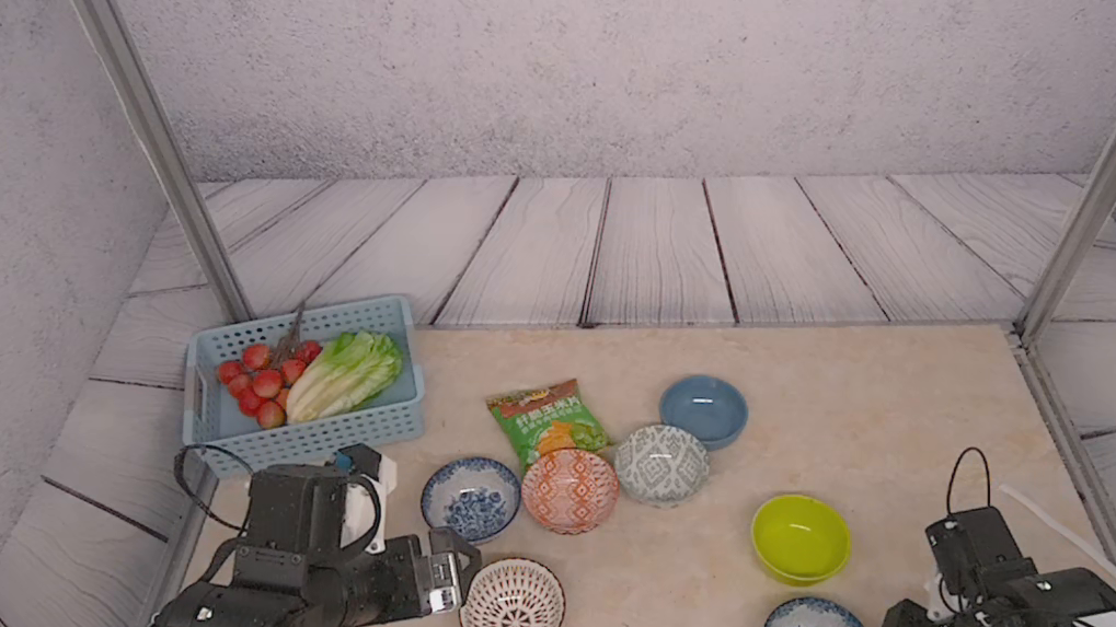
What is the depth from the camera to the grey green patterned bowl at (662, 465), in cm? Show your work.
Edges: (644, 502), (681, 428)
Real size ~ 10.6 cm
Size in the image = sqrt((681 - 644)**2 + (502 - 428)**2) = 83 px
Focal length ~ 830 px
Distance from the camera = focal length * real size / size in the image = 830 * 10.6 / 83 = 106.0 cm
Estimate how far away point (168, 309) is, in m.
1.064
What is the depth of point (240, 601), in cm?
51.0
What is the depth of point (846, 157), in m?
1.058
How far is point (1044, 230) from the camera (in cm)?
114.7
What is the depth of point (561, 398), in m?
1.102
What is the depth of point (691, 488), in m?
1.039
